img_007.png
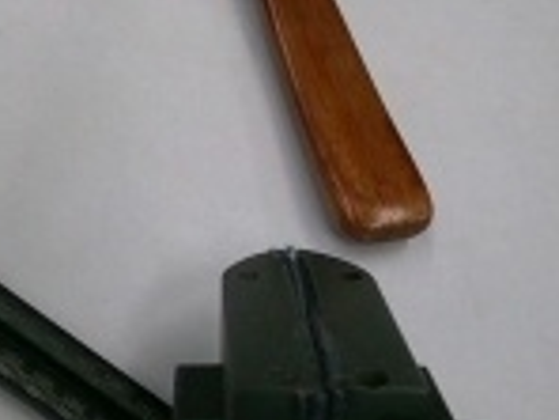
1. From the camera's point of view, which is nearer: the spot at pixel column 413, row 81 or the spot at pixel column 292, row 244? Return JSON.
{"estimate": "spot at pixel column 292, row 244"}
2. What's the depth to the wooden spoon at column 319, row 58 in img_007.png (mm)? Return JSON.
{"estimate_mm": 135}
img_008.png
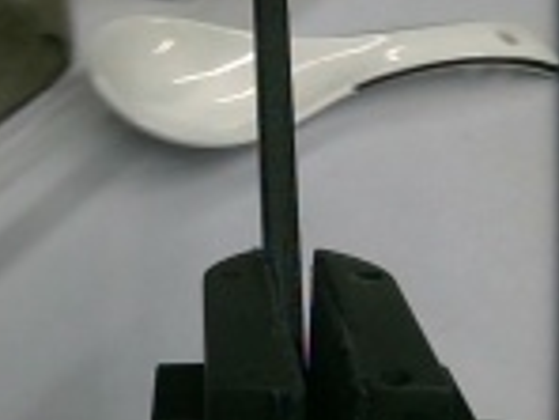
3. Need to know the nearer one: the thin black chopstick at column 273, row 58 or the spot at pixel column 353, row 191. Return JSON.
{"estimate": "thin black chopstick at column 273, row 58"}
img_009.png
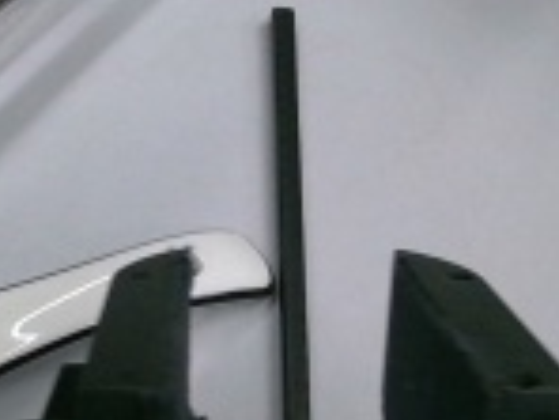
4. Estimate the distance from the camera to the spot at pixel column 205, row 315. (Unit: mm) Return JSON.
{"estimate_mm": 165}
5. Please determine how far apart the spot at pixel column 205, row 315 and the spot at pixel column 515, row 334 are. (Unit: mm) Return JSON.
{"estimate_mm": 90}
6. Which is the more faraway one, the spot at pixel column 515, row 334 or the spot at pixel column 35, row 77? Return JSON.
{"estimate": "spot at pixel column 35, row 77"}
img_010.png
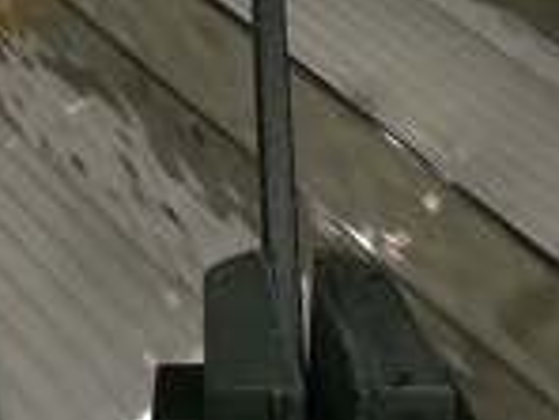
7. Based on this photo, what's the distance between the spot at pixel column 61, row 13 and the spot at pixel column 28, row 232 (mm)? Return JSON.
{"estimate_mm": 73}
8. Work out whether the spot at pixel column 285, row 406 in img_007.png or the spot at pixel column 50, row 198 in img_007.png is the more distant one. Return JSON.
{"estimate": "spot at pixel column 50, row 198 in img_007.png"}
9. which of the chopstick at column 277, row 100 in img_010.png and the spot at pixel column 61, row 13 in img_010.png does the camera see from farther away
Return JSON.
{"estimate": "spot at pixel column 61, row 13 in img_010.png"}
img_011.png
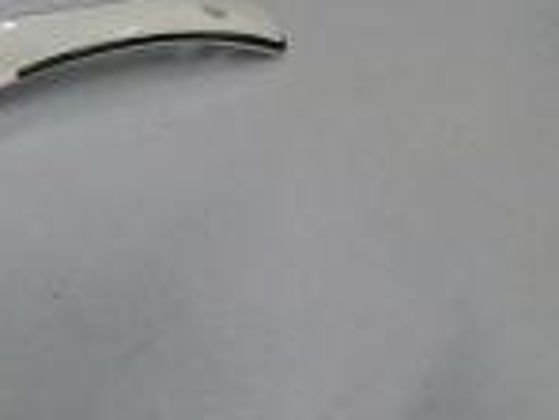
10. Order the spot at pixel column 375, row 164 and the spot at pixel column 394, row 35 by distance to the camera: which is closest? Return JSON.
{"estimate": "spot at pixel column 375, row 164"}
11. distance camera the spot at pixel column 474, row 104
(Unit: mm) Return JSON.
{"estimate_mm": 211}
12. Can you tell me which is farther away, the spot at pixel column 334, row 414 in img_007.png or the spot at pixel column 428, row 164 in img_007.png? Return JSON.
{"estimate": "spot at pixel column 428, row 164 in img_007.png"}
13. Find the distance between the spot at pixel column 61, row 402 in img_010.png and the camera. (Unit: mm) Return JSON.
{"estimate_mm": 227}
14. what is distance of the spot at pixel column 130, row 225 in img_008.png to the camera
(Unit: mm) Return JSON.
{"estimate_mm": 196}
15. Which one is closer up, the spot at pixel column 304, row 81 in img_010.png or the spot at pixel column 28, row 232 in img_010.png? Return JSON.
{"estimate": "spot at pixel column 304, row 81 in img_010.png"}
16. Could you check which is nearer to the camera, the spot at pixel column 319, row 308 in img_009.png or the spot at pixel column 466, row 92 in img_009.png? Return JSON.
{"estimate": "spot at pixel column 319, row 308 in img_009.png"}
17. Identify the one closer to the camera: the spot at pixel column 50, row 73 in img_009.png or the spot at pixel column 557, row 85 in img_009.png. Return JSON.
{"estimate": "spot at pixel column 50, row 73 in img_009.png"}
